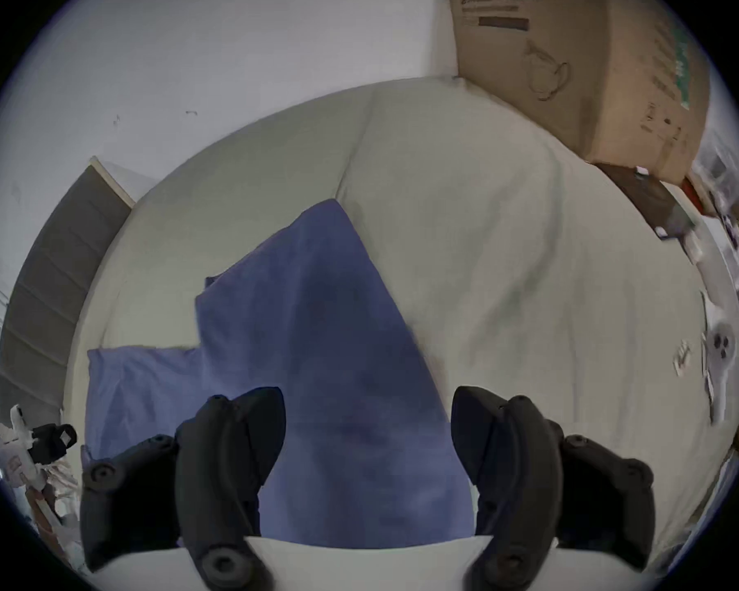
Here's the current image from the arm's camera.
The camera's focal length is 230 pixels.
Do you think pixel (x=453, y=121) or pixel (x=512, y=328) is closer to the camera? -> That's pixel (x=512, y=328).
How much distance lies between pixel (x=512, y=328) and pixel (x=275, y=477), point to point? Roughly is fine. -> That's roughly 19 centimeters.
Is pixel (x=536, y=237) nearer to the camera than pixel (x=332, y=408), or the other way round? -> Pixel (x=332, y=408) is closer to the camera.
Would you say pixel (x=275, y=477) or pixel (x=561, y=269) is farther from the camera? -> pixel (x=561, y=269)
Checking: how far is pixel (x=230, y=145) from my camera right now? Roughly is fine. -> 43 centimeters.
Estimate, in the real 3D scene, the distance from pixel (x=536, y=237) to pixel (x=561, y=269). Roughly is fine. -> That's roughly 4 centimeters.
How far would I have to move to get from pixel (x=230, y=145) to pixel (x=332, y=408) in a straight line? Roughly is fine. -> Just about 63 centimeters.
